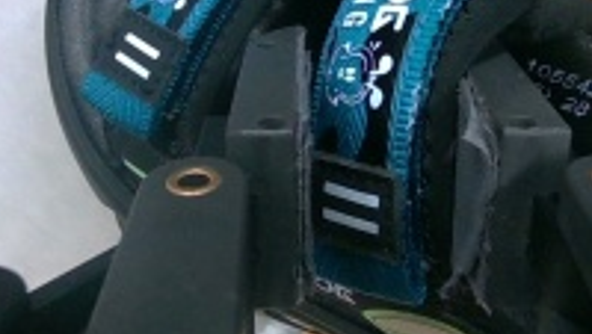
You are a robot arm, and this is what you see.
Q: Depth to the spot at pixel (365, 175), please.
A: 0.096 meters.
Q: distance from camera to the spot at pixel (199, 240)?
A: 0.069 meters.
Q: The spot at pixel (199, 240) and the spot at pixel (13, 96): distance?
A: 0.161 meters.
Q: Which has the larger depth value, the spot at pixel (13, 96) or the spot at pixel (483, 131)?
A: The spot at pixel (13, 96).
Q: What is the depth value of the spot at pixel (72, 311)?
A: 0.075 meters.
Q: Distance from camera to the spot at pixel (211, 229): does it exceed 0.04 meters?
A: Yes.
